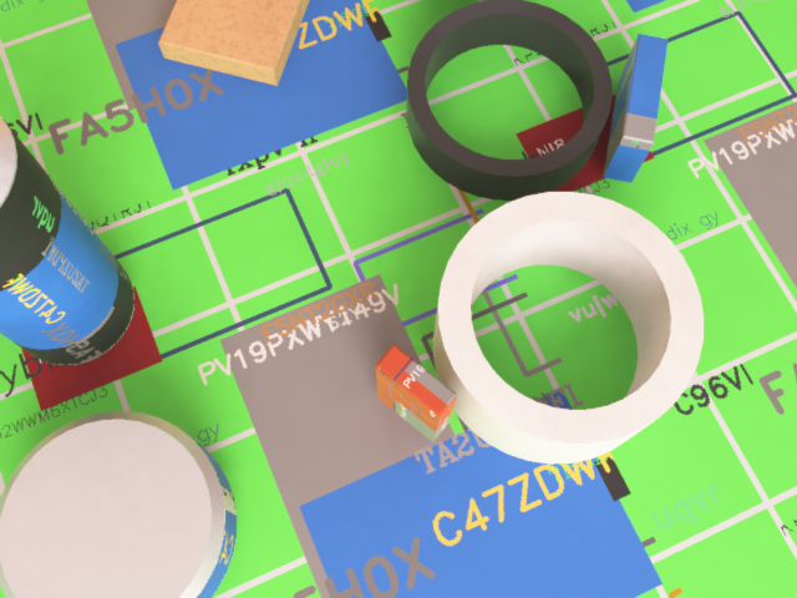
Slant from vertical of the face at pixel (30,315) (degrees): 0 deg
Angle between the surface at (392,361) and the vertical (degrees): 90 deg
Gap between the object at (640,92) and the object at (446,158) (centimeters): 0.5 cm
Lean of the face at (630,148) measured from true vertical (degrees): 0 deg
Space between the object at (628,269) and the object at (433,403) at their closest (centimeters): 0.5 cm
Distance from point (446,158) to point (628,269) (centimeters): 9.2 cm
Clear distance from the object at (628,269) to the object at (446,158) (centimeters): 2.0 cm
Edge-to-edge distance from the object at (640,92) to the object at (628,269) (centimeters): 3.6 cm
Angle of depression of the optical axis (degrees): 71 deg
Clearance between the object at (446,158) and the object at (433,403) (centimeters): 9.4 cm
